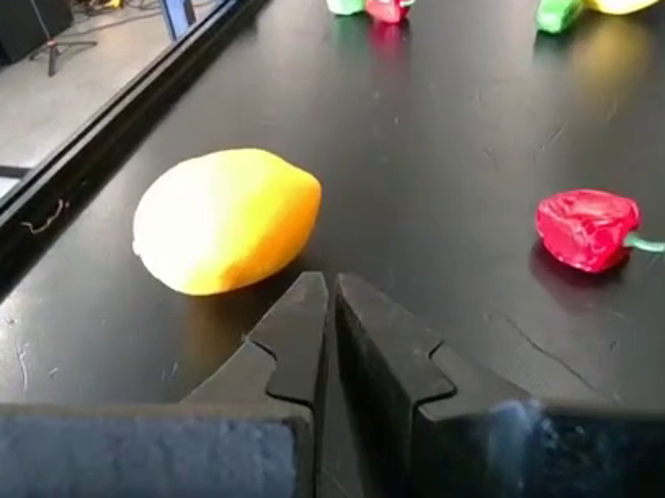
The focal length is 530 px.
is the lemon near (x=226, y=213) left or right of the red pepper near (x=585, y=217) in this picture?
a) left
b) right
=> a)
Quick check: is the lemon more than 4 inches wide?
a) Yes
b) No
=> b)
